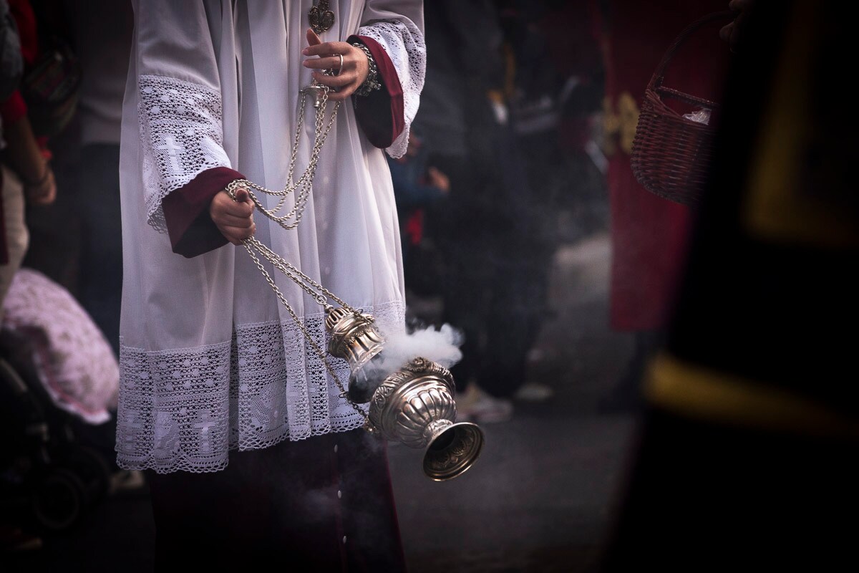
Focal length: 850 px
- How far does the lace cuff seen at (177,137) lie from the point of view of this shot? Tell me briefly.
- That's 4.9 feet.
- So how far away from us is the wicker basket seen at (674,133) in this picture? Tell me briefly.
- About 5.2 feet.
- What's the range from the camera to the spot at (803,460)? Tell me briefly.
- 2.8 feet, roughly.
